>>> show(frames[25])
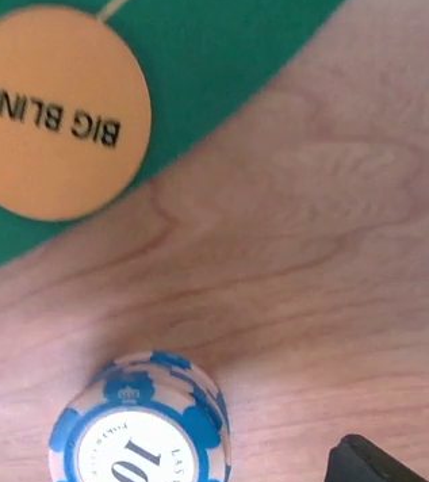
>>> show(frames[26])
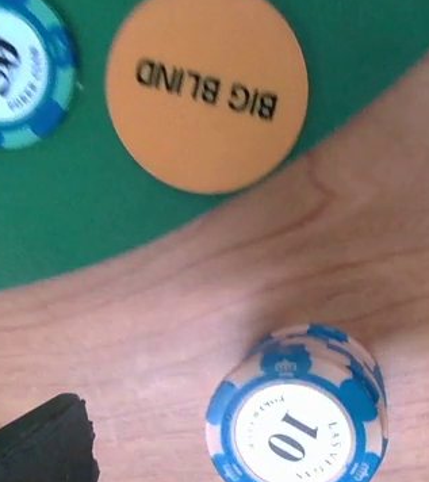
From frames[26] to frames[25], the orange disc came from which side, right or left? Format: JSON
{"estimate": "right"}
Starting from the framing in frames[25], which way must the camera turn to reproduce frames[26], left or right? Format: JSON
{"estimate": "left"}
